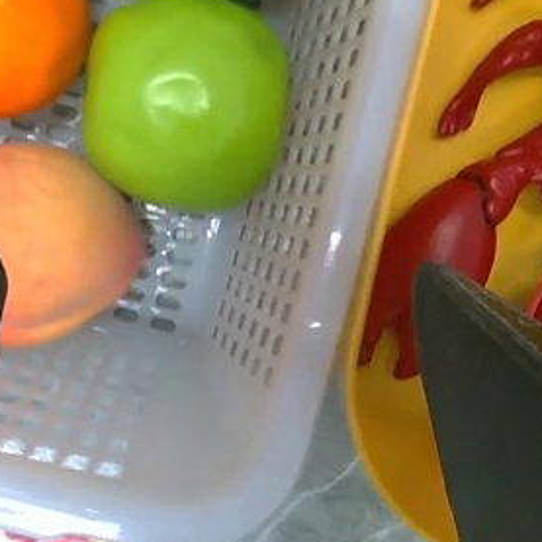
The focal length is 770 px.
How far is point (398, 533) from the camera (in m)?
0.327
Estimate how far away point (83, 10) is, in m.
0.280
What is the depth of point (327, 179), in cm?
23.5
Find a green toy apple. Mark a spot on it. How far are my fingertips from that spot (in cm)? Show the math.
Where the fingertips would meet: pixel (205, 276), depth: about 14.9 cm
Green toy apple: pixel (188, 71), depth: about 25.0 cm
Ahead = object depth - fingertip depth = 25.0 - 14.9 = 10.1 cm
Right of the fingertips: about -0.9 cm
Down from the fingertips: about -5.5 cm
Distance = sqrt(ahead^2 + right^2 + down^2) = sqrt(10.1^2 + (-0.9)^2 + (-5.5)^2) = 11.5 cm
